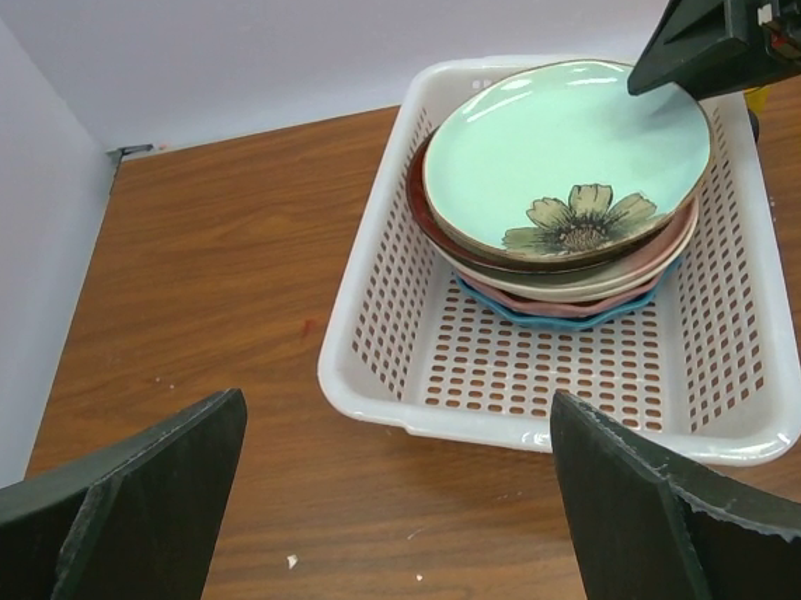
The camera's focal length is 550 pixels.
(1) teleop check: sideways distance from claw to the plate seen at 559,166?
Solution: 110 mm right
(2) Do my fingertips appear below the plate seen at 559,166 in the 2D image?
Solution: Yes
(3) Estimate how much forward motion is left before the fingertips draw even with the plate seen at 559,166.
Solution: Around 276 mm
